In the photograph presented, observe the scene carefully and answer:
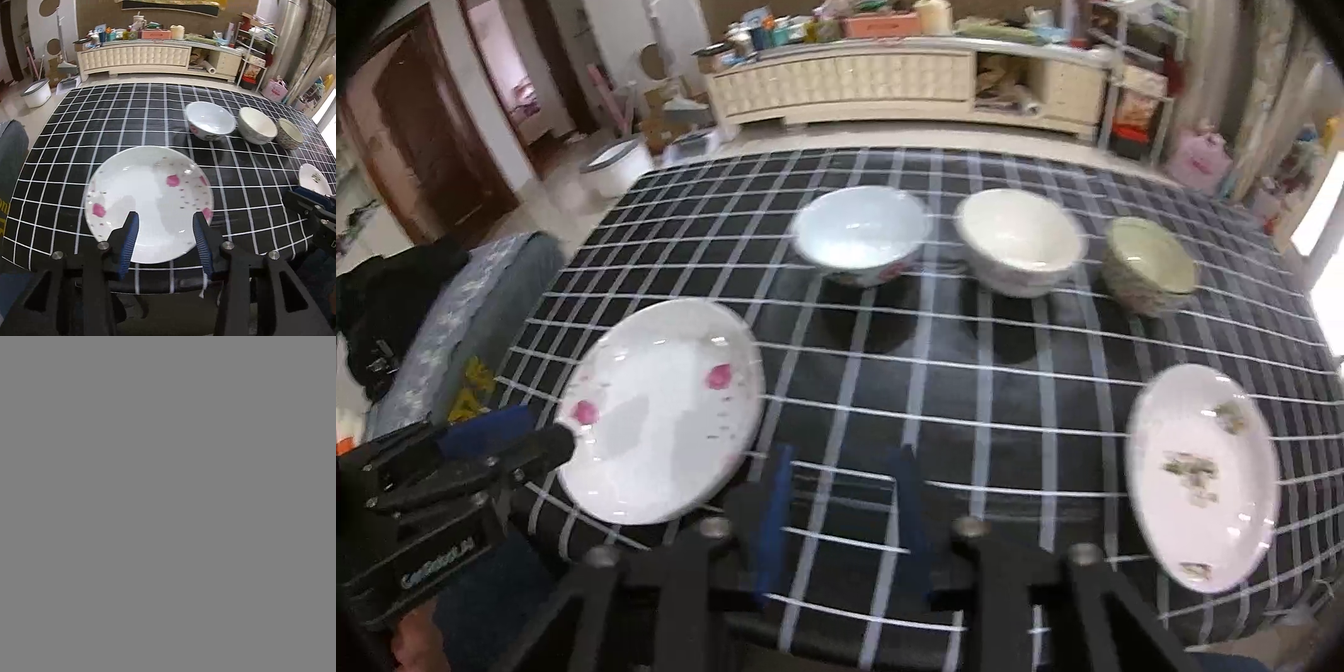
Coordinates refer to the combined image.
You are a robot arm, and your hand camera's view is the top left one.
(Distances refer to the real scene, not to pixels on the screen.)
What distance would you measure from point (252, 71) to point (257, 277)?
1.950 meters

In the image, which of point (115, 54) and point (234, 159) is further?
point (115, 54)

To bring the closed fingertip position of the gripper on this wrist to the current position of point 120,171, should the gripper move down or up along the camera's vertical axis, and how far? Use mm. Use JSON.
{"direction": "up", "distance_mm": 33}

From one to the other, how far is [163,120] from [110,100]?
0.179 meters

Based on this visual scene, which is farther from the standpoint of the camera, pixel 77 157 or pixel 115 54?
pixel 115 54

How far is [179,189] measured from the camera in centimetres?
25.3

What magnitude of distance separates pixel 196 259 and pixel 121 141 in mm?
267

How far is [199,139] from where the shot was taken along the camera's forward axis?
349mm

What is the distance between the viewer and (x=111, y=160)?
0.785ft

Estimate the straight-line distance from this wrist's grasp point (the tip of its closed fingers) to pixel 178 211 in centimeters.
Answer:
11.2

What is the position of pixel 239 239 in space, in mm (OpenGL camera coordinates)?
(120, -119, -227)

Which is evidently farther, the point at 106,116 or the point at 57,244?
the point at 106,116

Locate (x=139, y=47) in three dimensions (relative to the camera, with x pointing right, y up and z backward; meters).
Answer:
(-0.262, 1.149, -1.160)

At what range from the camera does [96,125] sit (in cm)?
34.9

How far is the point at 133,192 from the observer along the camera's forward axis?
0.244 meters

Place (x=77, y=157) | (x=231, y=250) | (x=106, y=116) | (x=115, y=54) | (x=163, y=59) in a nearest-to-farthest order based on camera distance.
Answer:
(x=231, y=250), (x=77, y=157), (x=106, y=116), (x=115, y=54), (x=163, y=59)

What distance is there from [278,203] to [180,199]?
220mm

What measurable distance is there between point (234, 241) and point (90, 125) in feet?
1.297

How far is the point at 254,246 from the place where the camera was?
0.722 ft

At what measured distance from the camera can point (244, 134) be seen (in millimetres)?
343

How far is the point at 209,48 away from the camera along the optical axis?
121.1cm

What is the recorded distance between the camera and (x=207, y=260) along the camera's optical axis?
0.071 m

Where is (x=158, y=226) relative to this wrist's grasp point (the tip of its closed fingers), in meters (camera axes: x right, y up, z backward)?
(-0.011, -0.048, -0.094)

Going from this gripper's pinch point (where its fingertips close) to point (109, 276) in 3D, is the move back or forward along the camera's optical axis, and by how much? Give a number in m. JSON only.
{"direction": "back", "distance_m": 0.070}

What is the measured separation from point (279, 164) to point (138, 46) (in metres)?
1.510

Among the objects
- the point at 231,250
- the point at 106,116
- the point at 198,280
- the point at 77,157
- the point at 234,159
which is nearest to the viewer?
the point at 231,250

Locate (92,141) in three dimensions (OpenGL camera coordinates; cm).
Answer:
(-16.8, 6.0, -31.9)
